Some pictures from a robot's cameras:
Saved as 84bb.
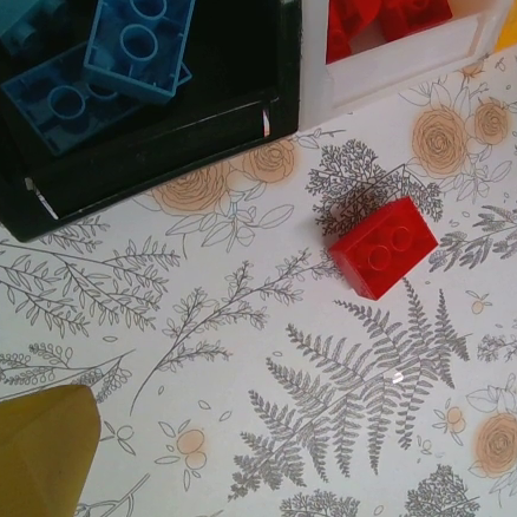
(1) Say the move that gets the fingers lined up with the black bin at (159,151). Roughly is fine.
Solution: left: 6cm, up: 2cm
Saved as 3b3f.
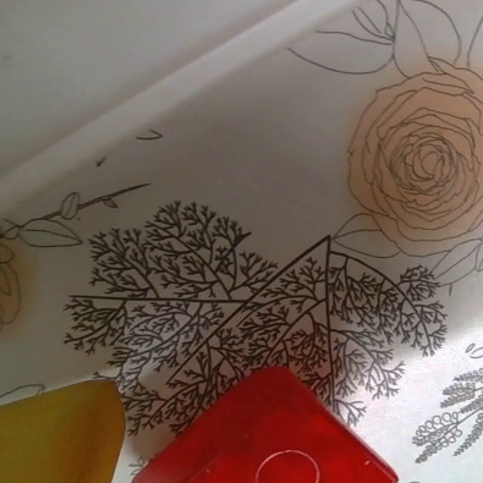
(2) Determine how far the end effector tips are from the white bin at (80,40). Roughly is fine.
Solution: ~7cm
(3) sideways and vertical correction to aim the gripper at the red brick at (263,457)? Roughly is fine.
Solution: left: 1cm, down: 1cm
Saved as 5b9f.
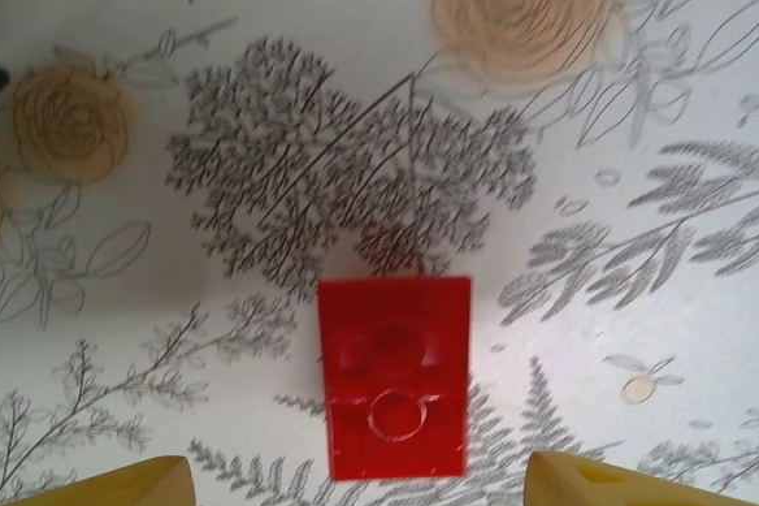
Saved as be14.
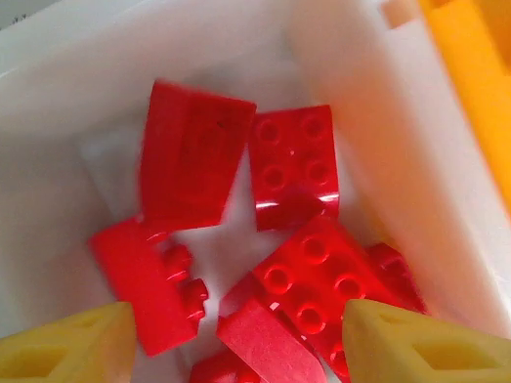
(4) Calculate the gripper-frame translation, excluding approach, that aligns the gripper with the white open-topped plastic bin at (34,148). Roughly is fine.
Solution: left: 7cm, up: 3cm
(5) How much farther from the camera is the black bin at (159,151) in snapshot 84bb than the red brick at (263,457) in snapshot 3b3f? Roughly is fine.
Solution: 9cm
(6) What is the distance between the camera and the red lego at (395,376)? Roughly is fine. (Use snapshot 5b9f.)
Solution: ~11cm
